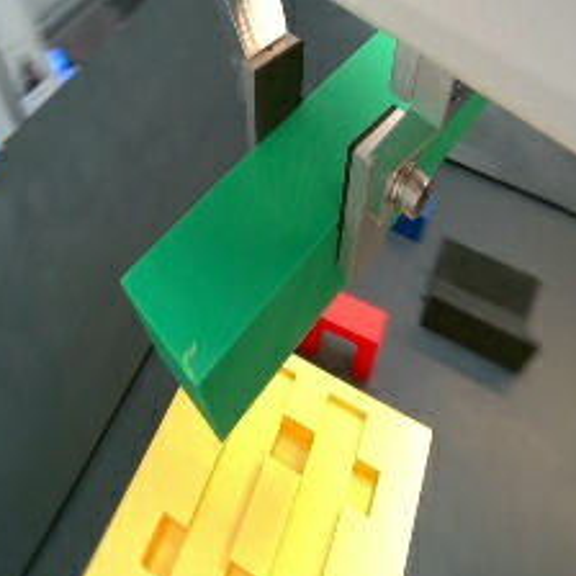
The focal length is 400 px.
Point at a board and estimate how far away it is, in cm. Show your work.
Pixel: (186, 510)
Edges: (132, 484), (423, 484)
Apparent size = 423 - 132 = 291 px
True size ≈ 25.2 cm
Distance = focal length × true size / apparent size = 400 × 25.2 / 291 = 34.6 cm
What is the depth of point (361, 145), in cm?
11.9
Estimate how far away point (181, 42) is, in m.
0.514
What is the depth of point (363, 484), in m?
0.373
